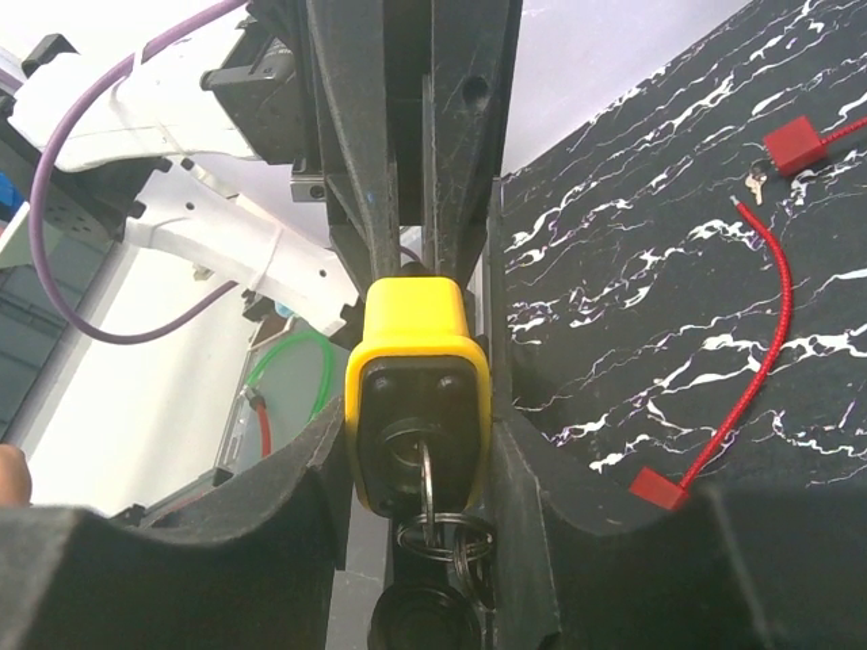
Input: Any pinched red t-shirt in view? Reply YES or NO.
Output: NO.
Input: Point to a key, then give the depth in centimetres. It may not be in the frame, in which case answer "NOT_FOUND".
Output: x=424, y=467, 12.0 cm
